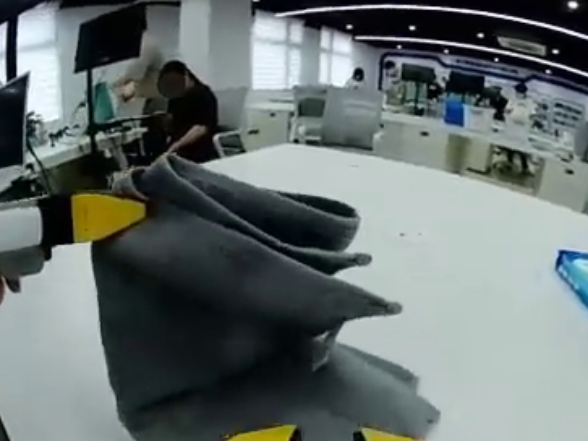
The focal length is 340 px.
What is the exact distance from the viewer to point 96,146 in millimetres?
1763

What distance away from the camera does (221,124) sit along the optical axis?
2.381 meters

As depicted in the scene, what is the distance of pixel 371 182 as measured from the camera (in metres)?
0.874

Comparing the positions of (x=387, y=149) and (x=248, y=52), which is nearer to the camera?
(x=387, y=149)

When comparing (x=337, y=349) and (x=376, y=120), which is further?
(x=376, y=120)

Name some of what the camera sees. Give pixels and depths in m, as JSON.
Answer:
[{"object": "white table", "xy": [549, 389], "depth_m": 0.231}]

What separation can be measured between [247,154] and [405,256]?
31.52 inches

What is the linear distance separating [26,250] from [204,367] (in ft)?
0.478

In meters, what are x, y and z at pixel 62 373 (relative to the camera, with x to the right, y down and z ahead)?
(-0.233, 0.138, 0.255)

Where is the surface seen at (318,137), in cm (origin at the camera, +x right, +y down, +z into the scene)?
(18.0, -65.0, 259.6)

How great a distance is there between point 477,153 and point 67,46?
17.938ft

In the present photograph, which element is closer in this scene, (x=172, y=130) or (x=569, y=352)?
(x=569, y=352)

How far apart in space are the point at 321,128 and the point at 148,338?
2495 mm

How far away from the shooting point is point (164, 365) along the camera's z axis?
0.210m

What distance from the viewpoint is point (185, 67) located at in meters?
2.063

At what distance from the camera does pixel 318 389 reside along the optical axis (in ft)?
0.800

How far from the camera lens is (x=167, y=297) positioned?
195 millimetres

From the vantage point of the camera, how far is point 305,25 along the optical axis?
594.4cm
